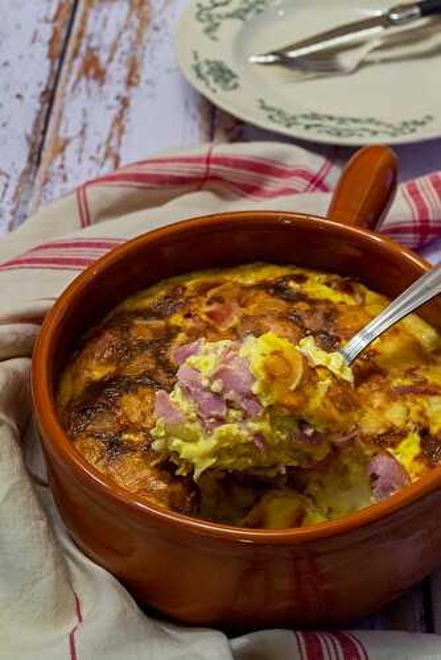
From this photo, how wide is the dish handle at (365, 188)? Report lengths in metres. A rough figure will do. 0.03
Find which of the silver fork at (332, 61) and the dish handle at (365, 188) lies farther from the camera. silver fork
